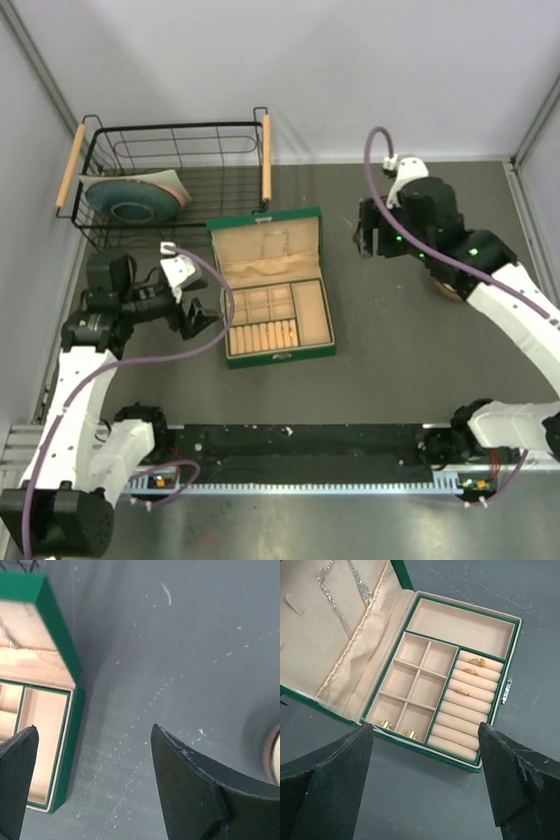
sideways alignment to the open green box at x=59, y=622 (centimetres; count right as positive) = -3.7
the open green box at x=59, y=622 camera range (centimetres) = 26.2
